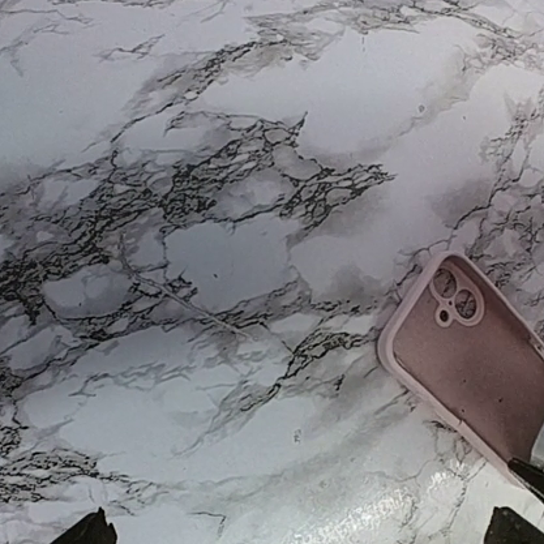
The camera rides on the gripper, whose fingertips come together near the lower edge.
Right now, the pink case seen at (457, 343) is 16.6 centimetres from the gripper tips.
